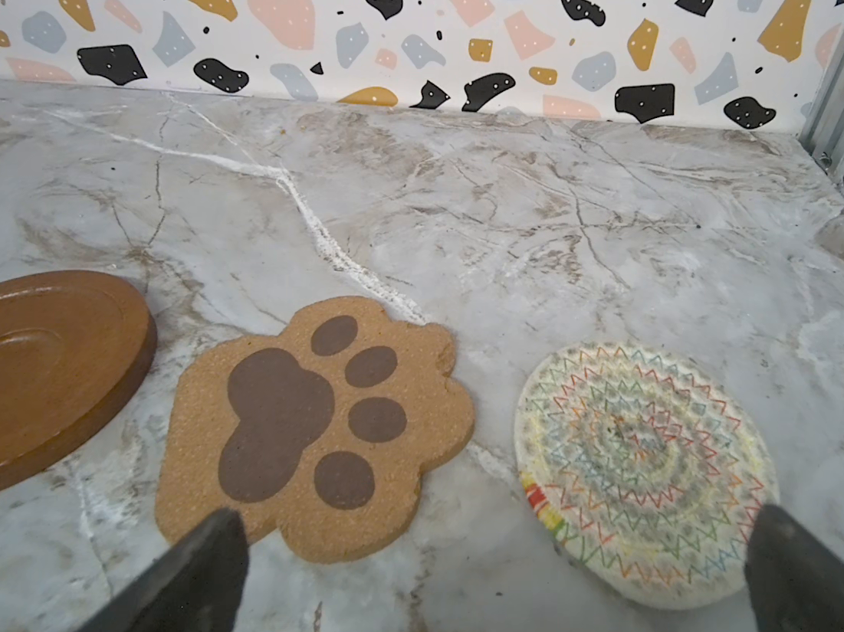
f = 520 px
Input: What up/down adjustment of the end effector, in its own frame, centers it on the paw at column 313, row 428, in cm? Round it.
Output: The up/down offset of the paw at column 313, row 428 from the tool axis, in the end effector's frame, is 7 centimetres down.
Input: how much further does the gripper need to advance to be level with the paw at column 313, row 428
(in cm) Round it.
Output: The forward distance from the fingertips along the gripper's axis to the paw at column 313, row 428 is 10 centimetres.
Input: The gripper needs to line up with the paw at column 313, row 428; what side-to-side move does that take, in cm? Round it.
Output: The left-right offset of the paw at column 313, row 428 with respect to the end effector is 7 centimetres left.
